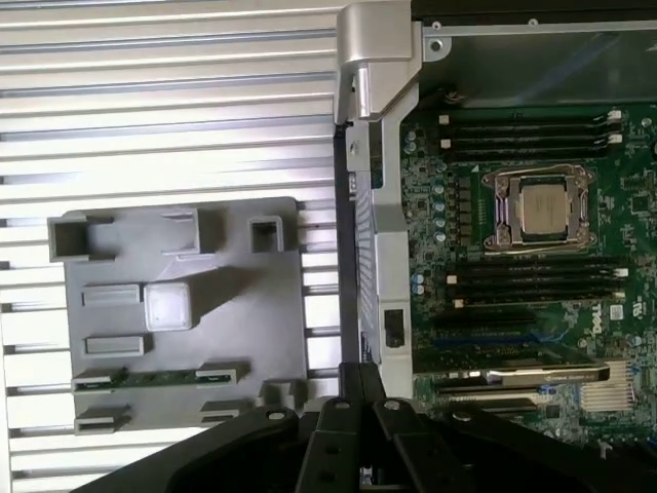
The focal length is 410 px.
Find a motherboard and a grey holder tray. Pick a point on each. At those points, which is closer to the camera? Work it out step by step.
Motherboard: at (530, 202), depth: about 35.1 cm
Grey holder tray: at (186, 298), depth: about 23.3 cm
Comparison: 23.3 < 35.1
Answer: grey holder tray
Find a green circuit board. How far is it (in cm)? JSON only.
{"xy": [448, 200], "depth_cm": 35.7}
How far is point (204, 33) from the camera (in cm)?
37.7
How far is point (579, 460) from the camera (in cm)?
8.3
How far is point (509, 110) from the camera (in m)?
0.357
